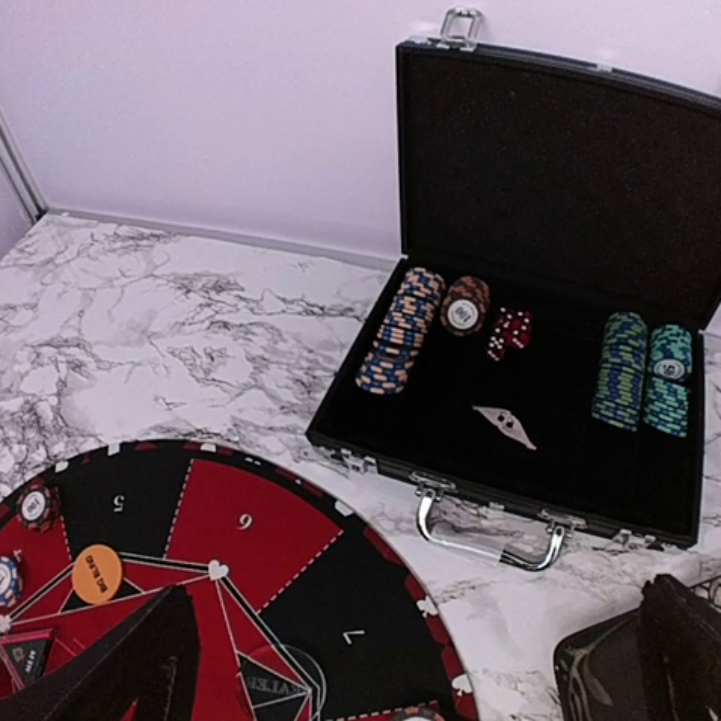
Which way, and how far, should the hand shift sideways to be centered on the black case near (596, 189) (cm)? Round it. 14 centimeters right
Along the gripper's forward direction, how far do the fingertips have left to the black case (cm)? Round it. 33 centimeters
